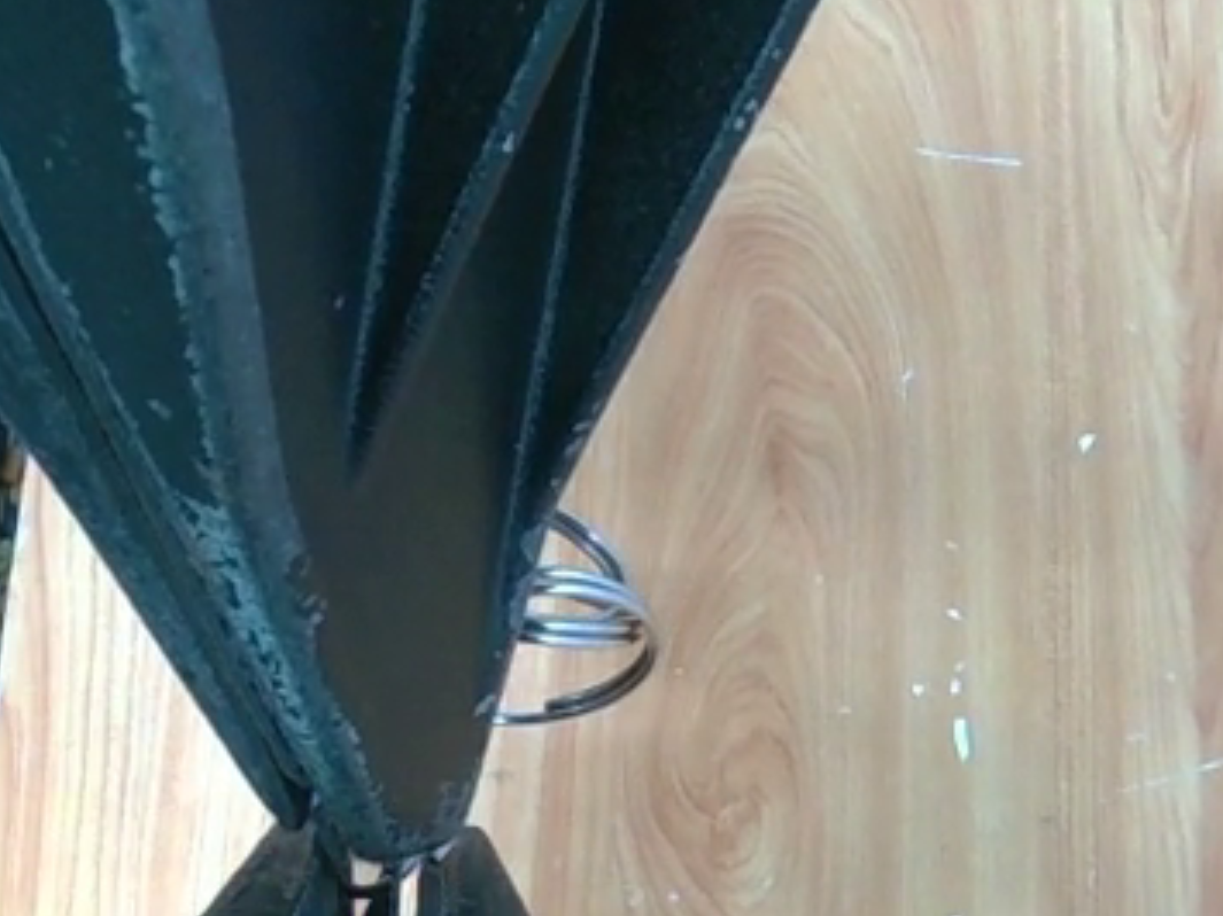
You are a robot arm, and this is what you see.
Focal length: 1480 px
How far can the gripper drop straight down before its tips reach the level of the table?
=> 6.5 in.
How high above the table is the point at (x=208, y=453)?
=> 9.4 in.
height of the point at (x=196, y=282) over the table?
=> 9.8 in.
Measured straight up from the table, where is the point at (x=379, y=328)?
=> 9.3 in.
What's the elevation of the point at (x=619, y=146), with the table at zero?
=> 8.7 in.
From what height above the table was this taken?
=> 12.4 in.
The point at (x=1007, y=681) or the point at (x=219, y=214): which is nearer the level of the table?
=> The point at (x=1007, y=681).
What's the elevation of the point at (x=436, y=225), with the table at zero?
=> 9.4 in.
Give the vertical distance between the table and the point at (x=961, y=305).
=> 0.0 in.
